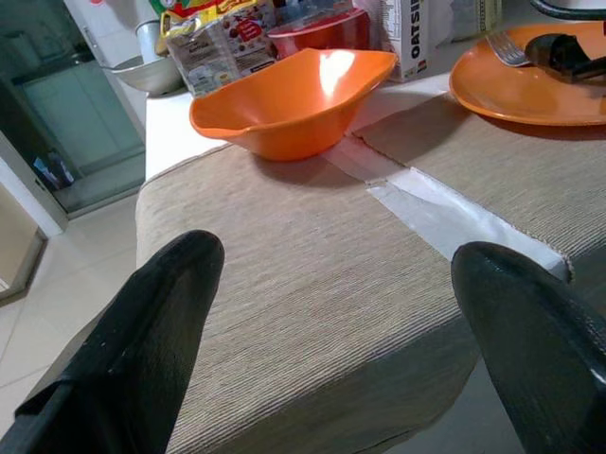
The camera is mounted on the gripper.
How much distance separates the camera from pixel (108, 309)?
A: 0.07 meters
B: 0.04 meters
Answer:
A: 0.07 meters
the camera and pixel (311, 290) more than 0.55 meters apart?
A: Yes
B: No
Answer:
B: No
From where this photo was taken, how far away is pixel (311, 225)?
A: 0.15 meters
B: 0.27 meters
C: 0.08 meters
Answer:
B: 0.27 meters
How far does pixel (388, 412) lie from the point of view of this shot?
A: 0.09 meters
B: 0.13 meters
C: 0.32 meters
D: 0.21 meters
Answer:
D: 0.21 meters
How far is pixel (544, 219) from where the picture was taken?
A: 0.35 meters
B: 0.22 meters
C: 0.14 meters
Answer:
B: 0.22 meters
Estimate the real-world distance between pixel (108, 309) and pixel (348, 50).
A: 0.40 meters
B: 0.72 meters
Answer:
A: 0.40 meters
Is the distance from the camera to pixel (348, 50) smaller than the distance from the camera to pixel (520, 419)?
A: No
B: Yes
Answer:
A: No
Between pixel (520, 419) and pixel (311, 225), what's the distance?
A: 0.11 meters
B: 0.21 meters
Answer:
B: 0.21 meters
